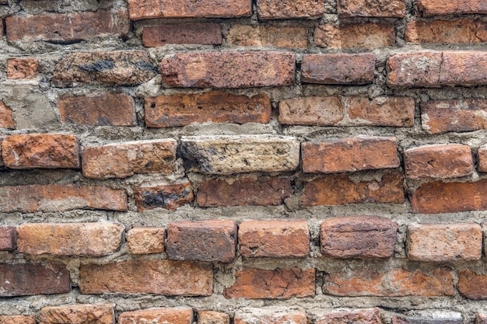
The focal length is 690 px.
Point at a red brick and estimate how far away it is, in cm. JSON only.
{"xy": [229, 70], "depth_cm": 126.8}
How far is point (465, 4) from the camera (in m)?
1.26
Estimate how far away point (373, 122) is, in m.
1.29
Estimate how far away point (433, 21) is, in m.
1.28
